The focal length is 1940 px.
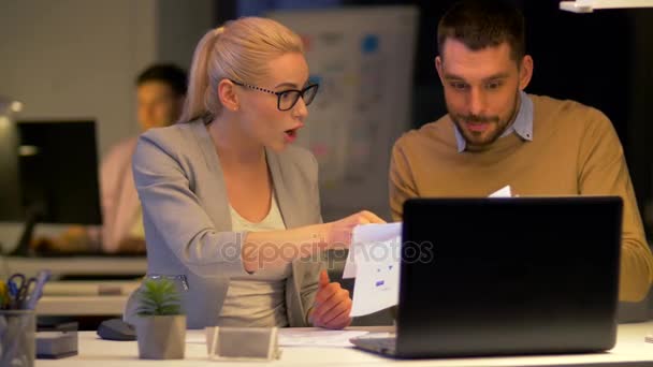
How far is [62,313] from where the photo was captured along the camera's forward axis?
23.5 ft

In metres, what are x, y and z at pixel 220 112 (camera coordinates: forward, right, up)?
(4.99, -0.27, 0.18)

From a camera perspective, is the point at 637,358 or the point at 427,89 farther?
the point at 427,89

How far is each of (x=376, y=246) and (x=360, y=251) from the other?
0.04 meters

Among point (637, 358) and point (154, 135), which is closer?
point (637, 358)

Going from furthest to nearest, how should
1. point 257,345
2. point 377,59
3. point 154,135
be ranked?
point 377,59 → point 154,135 → point 257,345

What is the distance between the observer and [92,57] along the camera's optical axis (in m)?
11.5

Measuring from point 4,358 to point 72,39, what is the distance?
8.32 m

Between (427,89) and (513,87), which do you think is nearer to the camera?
(513,87)

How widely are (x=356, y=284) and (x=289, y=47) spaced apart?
101 centimetres

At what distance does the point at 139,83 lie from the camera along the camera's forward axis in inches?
380

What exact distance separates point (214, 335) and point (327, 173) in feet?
25.6

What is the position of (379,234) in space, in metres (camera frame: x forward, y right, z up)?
(3.87, 0.11, -0.10)

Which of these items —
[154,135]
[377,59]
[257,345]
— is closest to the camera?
[257,345]

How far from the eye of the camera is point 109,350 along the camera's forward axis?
3941mm

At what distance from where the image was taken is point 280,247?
4384mm

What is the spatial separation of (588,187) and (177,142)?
3.65 ft

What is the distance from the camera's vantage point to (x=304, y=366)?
3.51m

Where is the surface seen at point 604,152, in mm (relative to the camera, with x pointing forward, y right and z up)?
(5128, 735, 81)

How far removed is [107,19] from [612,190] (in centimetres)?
686

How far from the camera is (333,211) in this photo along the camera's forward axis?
1159 centimetres

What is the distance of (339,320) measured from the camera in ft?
15.0

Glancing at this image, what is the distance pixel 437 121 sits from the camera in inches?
216
